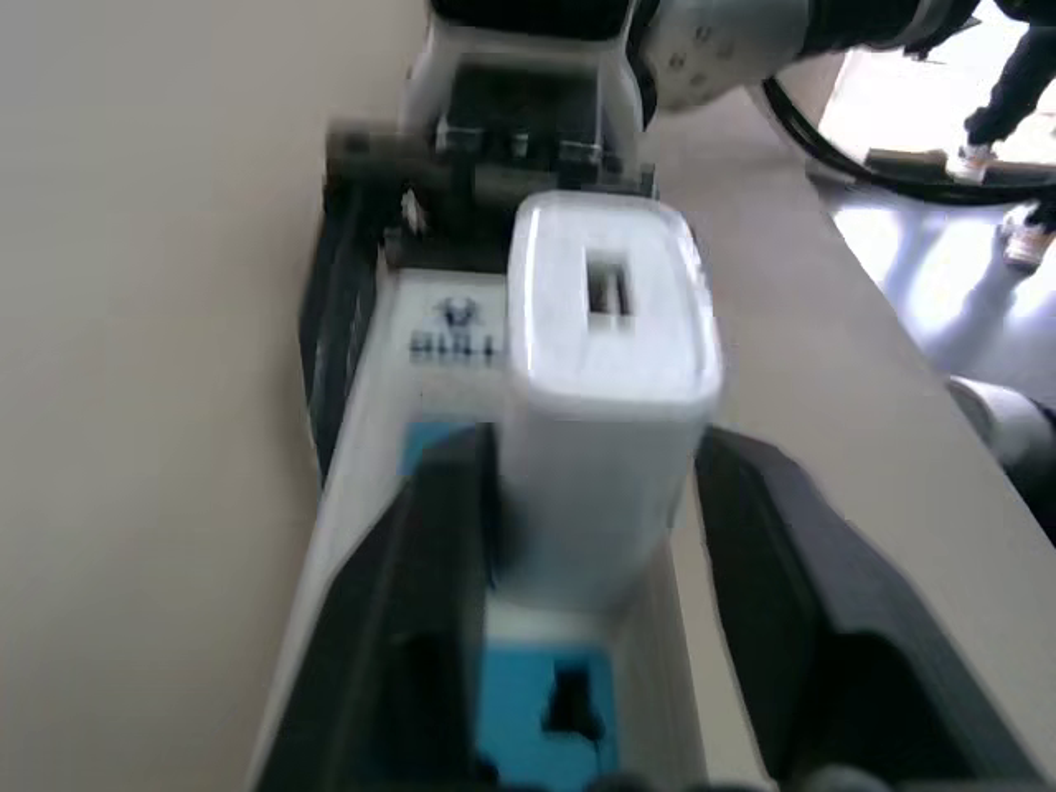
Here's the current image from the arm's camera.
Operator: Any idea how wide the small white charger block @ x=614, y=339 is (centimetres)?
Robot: Somewhere near 2.4 centimetres.
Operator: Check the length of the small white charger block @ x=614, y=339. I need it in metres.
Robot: It's 0.061 metres long.
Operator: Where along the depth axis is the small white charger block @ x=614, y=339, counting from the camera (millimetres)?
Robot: Around 79 millimetres.
